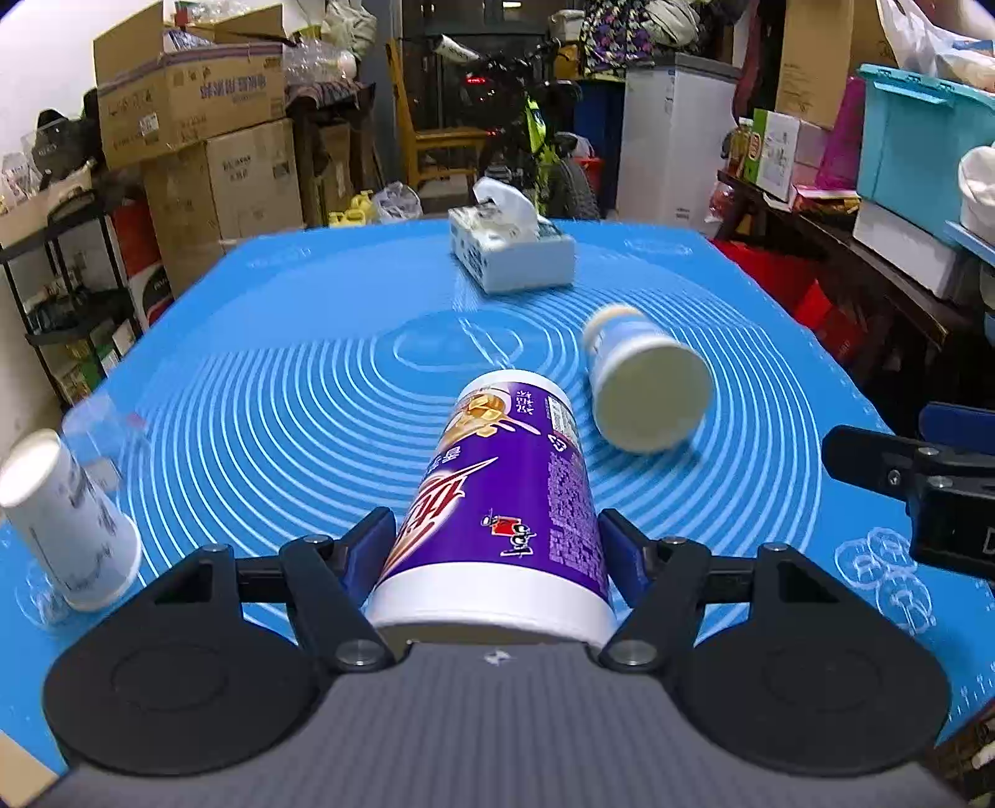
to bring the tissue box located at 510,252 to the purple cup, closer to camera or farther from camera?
Closer.

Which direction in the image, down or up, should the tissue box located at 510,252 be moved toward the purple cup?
Down.

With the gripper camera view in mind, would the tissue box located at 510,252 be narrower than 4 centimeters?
No.

